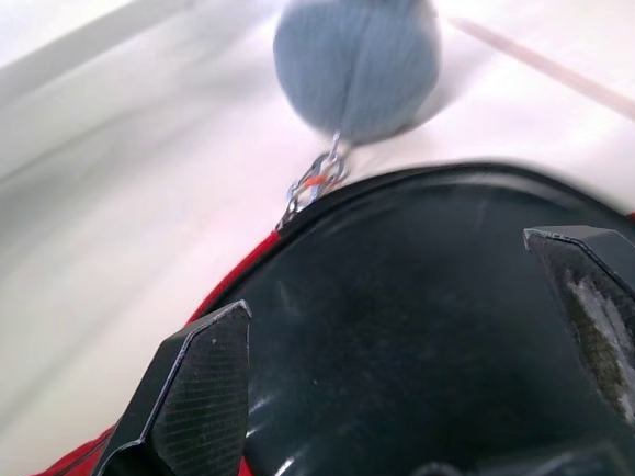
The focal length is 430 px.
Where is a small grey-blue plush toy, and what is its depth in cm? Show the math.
Position in the image: (356, 60)
Opposite edges: (276, 71), (438, 71)
Span in the image = 438 - 276 = 162 px
Real span ≈ 7.5 cm
Distance = focal length · real span / span in the image = 430 · 7.5 / 162 = 19.9 cm
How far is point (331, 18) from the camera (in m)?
0.17
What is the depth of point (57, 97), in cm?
26.7
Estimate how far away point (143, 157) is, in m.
0.23
